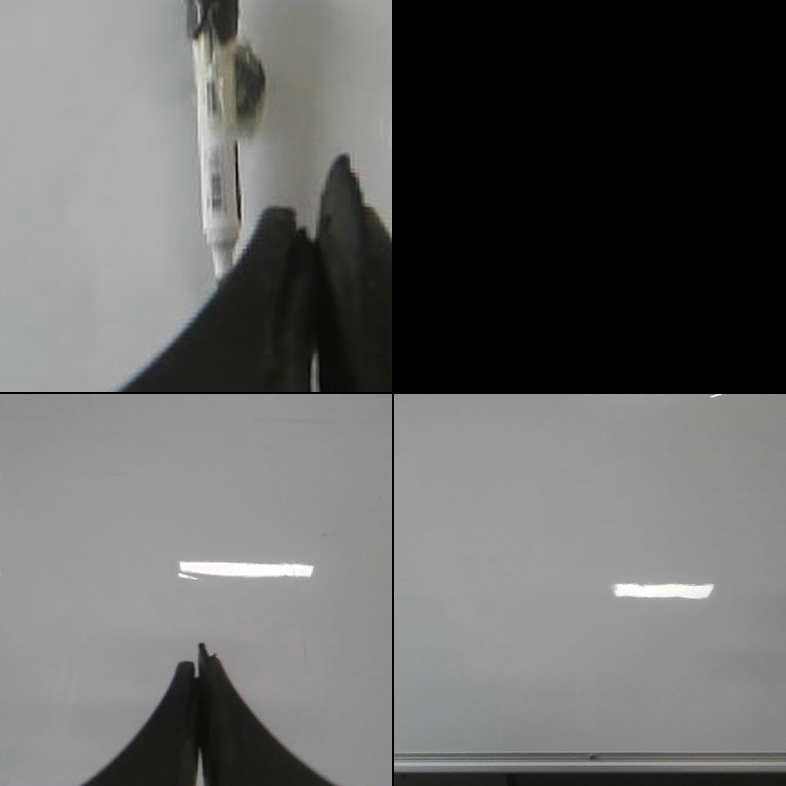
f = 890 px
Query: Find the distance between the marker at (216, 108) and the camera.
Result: Its depth is about 0.333 m.
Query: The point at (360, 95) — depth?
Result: About 0.353 m from the camera.
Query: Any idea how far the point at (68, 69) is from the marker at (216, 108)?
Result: I'd say 0.073 m.
